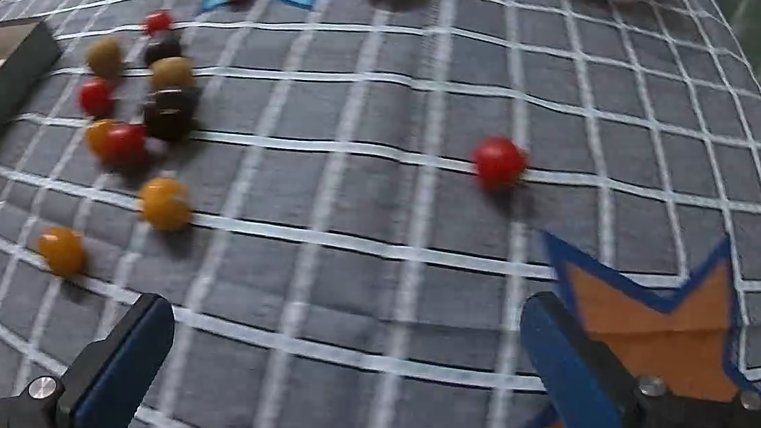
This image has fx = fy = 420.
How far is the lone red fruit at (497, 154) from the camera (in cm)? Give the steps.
Actual size ≈ 2.0 cm
Endpoints: (492, 136), (508, 185)
Size in the image = √((508 - 492)² + (185 - 136)²) = 52 px
Depth = focal length × actual size / size in the image = 420 × 2.0 / 52 = 16.2 cm
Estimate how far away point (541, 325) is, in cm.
9.4
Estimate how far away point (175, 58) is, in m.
0.20
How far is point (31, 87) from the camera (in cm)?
24.3
